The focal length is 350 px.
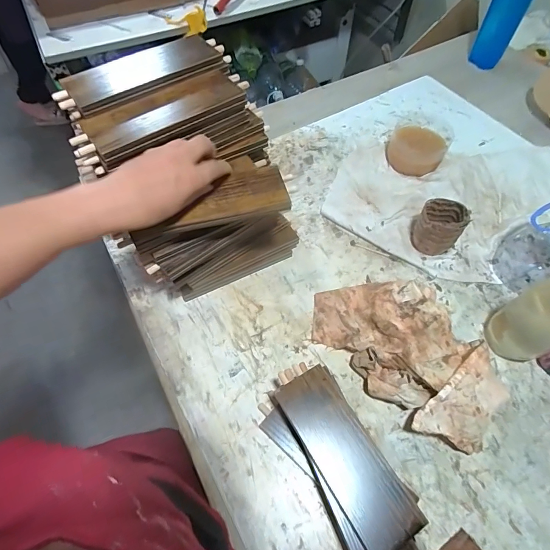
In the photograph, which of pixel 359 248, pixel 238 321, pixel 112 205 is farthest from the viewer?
pixel 359 248

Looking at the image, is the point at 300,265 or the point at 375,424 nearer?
the point at 375,424

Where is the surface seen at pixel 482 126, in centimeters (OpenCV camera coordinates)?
(44.7, -31.9, 74.5)

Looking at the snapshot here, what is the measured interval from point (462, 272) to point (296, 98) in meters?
0.548

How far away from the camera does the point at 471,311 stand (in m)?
0.524

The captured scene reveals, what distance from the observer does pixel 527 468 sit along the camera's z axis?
416mm

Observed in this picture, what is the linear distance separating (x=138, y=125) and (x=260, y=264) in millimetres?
257

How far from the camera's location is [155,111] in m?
0.401

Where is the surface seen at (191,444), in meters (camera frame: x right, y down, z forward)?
(-0.103, 0.210, 0.427)

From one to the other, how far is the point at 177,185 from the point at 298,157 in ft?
1.353

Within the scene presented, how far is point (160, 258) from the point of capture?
429 mm

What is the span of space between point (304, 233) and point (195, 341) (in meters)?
0.257

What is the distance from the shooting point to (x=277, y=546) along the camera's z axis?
1.219 ft

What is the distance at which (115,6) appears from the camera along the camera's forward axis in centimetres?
115.6

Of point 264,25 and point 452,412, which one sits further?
point 264,25

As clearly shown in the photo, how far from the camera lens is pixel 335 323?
0.500 meters

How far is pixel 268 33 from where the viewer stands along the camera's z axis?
1.670m

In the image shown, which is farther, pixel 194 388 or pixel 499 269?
pixel 499 269

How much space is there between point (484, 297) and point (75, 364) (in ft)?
5.142

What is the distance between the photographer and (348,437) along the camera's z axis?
15.40 inches

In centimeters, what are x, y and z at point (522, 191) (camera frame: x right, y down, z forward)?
(46.1, -15.6, 64.2)

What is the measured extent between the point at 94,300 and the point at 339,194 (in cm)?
139.7

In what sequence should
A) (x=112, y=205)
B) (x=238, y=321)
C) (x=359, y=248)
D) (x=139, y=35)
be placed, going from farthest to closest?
1. (x=139, y=35)
2. (x=359, y=248)
3. (x=238, y=321)
4. (x=112, y=205)
